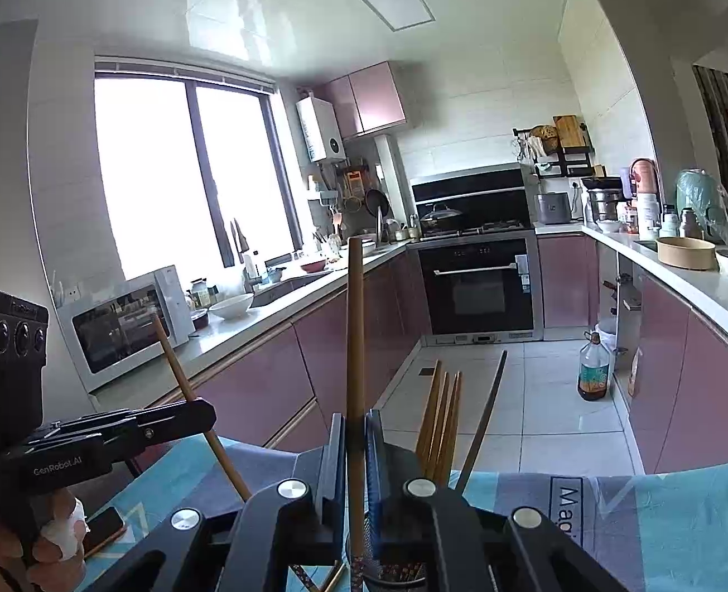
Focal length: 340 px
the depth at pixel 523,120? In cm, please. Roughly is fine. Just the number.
220

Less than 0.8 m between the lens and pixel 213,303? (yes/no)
no

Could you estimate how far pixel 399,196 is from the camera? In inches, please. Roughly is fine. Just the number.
109

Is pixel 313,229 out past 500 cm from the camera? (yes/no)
no

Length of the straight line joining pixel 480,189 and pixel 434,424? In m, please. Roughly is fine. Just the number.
2.50

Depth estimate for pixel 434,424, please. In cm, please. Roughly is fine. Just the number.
24

